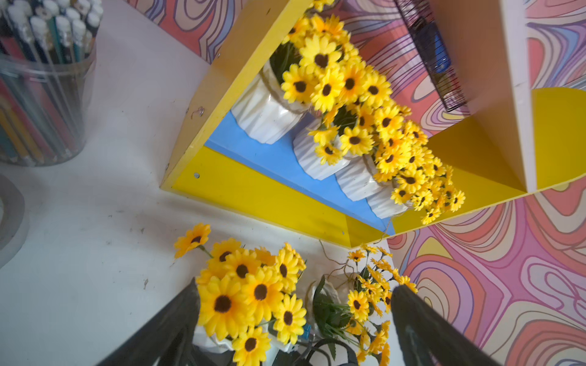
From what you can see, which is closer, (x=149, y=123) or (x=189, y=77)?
(x=149, y=123)

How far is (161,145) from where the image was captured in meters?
0.342

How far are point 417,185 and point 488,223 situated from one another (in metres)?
0.603

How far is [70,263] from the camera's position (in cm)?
22.2

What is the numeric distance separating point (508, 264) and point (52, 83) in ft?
3.297

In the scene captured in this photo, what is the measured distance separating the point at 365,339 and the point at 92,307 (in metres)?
0.341

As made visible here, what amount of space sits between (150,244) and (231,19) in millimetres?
477

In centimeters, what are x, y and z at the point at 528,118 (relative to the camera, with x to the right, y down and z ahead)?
(26.4, -6.5, 23.0)

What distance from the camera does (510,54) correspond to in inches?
6.76

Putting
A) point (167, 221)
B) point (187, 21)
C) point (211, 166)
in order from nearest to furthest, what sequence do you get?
point (167, 221), point (211, 166), point (187, 21)

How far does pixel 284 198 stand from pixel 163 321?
418mm

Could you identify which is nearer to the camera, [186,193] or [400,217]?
[186,193]

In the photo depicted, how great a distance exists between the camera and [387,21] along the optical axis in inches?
19.78

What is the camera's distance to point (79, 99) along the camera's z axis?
7.94 inches

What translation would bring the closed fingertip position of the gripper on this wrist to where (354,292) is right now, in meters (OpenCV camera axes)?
(0.090, 0.107, 0.209)

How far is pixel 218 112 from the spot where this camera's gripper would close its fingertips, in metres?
0.176

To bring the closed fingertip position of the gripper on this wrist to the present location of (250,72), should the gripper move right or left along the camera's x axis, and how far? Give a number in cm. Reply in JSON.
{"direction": "left", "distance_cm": 3.8}

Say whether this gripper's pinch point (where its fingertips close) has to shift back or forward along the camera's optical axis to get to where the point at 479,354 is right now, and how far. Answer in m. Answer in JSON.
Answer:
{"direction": "back", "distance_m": 0.037}

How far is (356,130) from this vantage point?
0.212m

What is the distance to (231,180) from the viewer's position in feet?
1.309

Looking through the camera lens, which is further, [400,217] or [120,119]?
[400,217]

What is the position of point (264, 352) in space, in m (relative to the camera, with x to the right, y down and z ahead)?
(-0.027, 0.148, 0.187)

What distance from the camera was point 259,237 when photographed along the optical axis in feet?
1.327

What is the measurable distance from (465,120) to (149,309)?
0.697m

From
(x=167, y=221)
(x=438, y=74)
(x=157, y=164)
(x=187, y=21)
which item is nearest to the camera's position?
(x=167, y=221)

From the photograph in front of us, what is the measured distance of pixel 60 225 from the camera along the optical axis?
8.97 inches

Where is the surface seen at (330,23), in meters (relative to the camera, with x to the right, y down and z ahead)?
(0.037, -0.149, 0.208)
